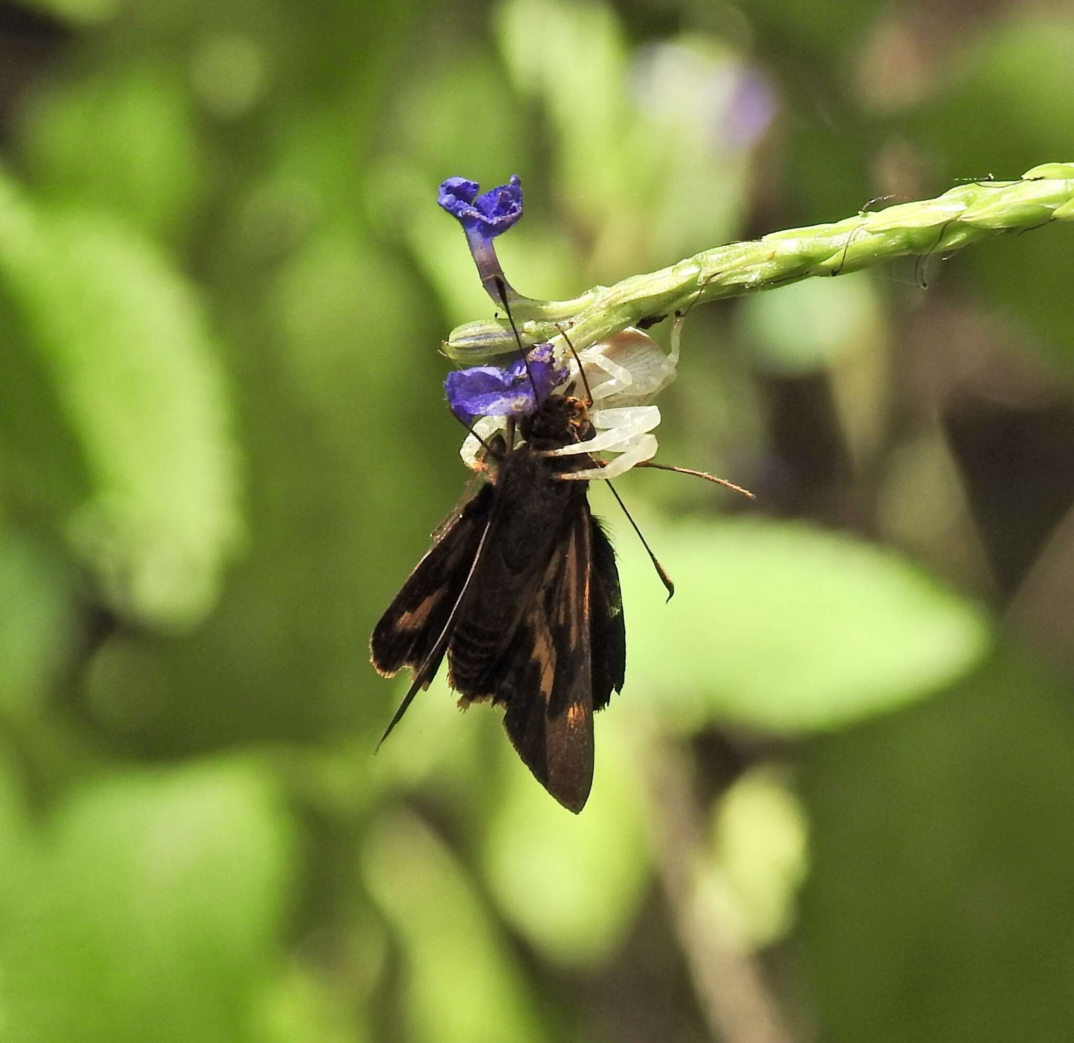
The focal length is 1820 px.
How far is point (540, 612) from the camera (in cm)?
10.2
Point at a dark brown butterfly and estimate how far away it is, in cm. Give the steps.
Position in the image: (522, 602)
Opposite edges: (525, 415), (535, 776)
Size in pixels = sqrt((535 - 525)^2 + (776 - 415)^2) = 361 px
True size: about 2.0 cm
Distance = focal length * true size / size in pixels = 1820 * 2.0 / 361 = 10.1 cm
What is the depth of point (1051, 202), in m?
0.09
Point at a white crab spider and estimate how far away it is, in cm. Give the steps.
Position in the image: (612, 403)
Opposite edges: (471, 468), (677, 360)
Size in pixels = sqrt((677 - 471)^2 + (468 - 360)^2) = 233 px
True size: about 1.3 cm
Distance = focal length * true size / size in pixels = 1820 * 1.3 / 233 = 10.2 cm
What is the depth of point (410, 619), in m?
0.10
